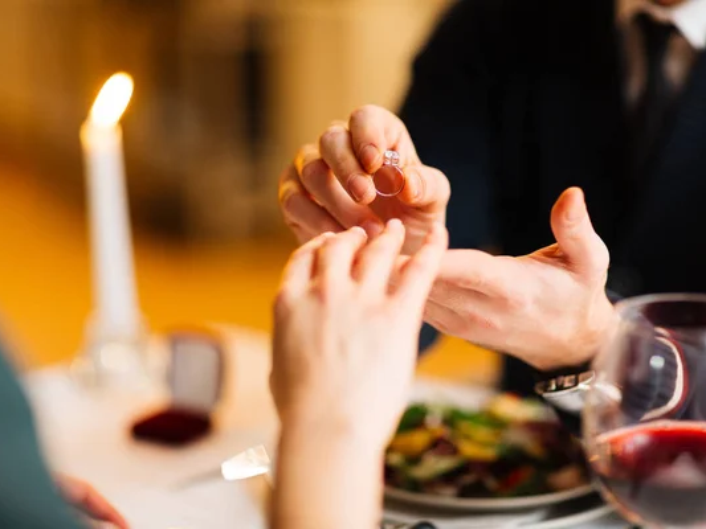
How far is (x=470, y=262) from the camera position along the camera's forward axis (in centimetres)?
67

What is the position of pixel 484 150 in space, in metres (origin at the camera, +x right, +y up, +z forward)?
(0.17, 0.15, 1.26)

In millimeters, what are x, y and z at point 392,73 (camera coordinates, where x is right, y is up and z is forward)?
(131, 633, 3214)

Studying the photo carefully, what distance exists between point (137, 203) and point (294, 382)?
3331mm

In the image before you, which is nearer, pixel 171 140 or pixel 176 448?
pixel 176 448

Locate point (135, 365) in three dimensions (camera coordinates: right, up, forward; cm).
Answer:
(-27, -13, 121)

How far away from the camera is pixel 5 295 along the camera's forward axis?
312 centimetres

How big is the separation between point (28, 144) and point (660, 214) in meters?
4.20

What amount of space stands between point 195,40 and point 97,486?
2717 mm

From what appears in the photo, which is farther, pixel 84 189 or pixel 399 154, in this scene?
pixel 84 189

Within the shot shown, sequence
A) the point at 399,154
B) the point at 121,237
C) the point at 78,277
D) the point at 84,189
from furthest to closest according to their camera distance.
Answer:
the point at 84,189 → the point at 78,277 → the point at 121,237 → the point at 399,154

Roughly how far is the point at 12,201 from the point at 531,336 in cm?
378

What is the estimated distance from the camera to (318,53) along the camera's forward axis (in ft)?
10.8

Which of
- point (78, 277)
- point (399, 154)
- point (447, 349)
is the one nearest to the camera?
point (399, 154)

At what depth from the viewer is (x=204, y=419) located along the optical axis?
3.42ft

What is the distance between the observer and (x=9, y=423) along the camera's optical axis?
1.21 ft

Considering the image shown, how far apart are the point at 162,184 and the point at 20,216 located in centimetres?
74

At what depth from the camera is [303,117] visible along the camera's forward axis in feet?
11.1

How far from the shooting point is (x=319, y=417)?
47 cm

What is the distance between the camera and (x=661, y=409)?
0.54m

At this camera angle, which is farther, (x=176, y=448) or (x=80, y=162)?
(x=80, y=162)

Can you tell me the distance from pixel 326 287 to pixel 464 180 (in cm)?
75

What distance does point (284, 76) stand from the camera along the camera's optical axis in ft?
11.1
